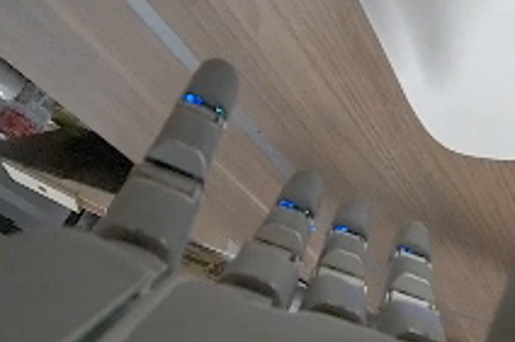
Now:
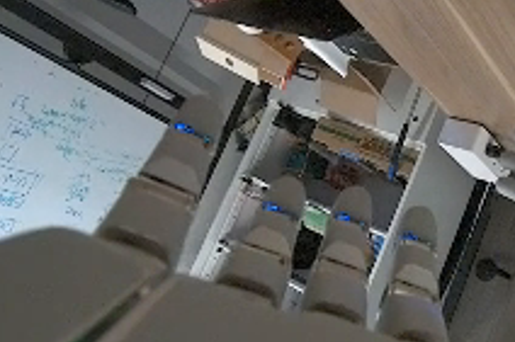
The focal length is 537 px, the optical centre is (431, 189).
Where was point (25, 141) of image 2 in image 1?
out of view
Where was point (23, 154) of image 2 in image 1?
out of view
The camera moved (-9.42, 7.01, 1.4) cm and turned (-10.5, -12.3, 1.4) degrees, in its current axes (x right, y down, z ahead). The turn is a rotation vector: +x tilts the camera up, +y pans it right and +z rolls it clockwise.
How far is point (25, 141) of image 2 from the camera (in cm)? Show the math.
Same point in image 1: out of view, so can't triangulate
Estimated depth ≈ 167.2 cm
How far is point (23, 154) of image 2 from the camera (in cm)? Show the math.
Same point in image 1: out of view, so can't triangulate
Estimated depth ≈ 167.3 cm
